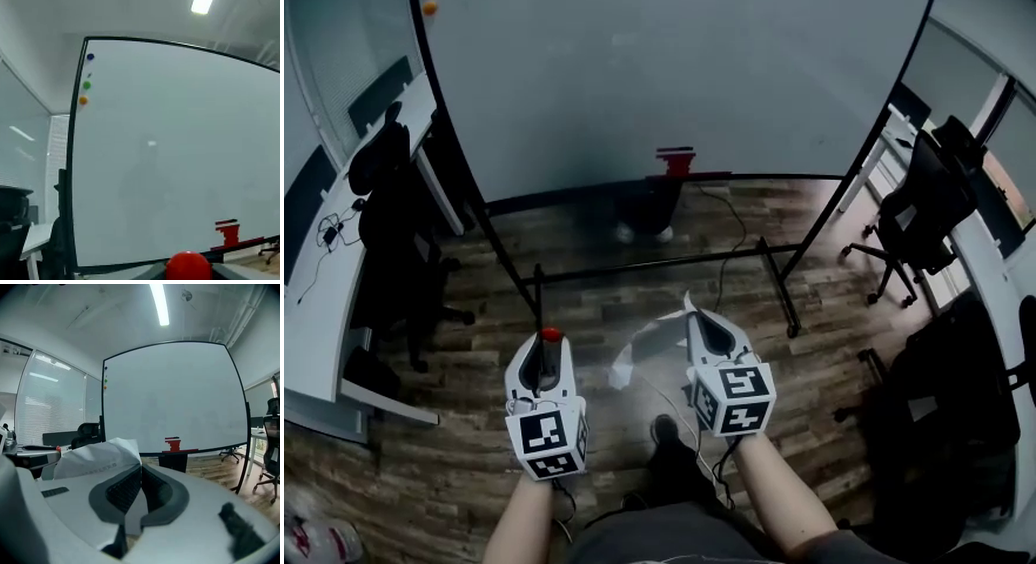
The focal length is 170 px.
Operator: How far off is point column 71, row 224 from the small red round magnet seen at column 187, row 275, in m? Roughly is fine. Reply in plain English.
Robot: The vector from the small red round magnet seen at column 187, row 275 to point column 71, row 224 has a length of 0.52 metres.
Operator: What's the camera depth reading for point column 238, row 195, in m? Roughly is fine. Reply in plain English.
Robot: The camera sees point column 238, row 195 at a depth of 0.55 metres.
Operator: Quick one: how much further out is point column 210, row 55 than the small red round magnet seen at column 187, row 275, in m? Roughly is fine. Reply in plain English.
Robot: The extra depth of point column 210, row 55 over the small red round magnet seen at column 187, row 275 is 0.69 metres.
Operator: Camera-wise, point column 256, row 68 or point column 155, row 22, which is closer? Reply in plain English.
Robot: When point column 256, row 68 and point column 155, row 22 are compared by distance to the camera, the closer is point column 256, row 68.
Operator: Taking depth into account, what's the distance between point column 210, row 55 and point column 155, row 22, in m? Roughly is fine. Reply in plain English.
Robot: The vector from point column 210, row 55 to point column 155, row 22 has a length of 2.52 metres.
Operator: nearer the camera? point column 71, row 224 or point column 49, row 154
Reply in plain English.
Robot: Depth-wise, of point column 71, row 224 and point column 49, row 154, the nearer is point column 71, row 224.
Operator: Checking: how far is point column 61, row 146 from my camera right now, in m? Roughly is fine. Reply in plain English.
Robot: The depth at point column 61, row 146 is 2.68 metres.
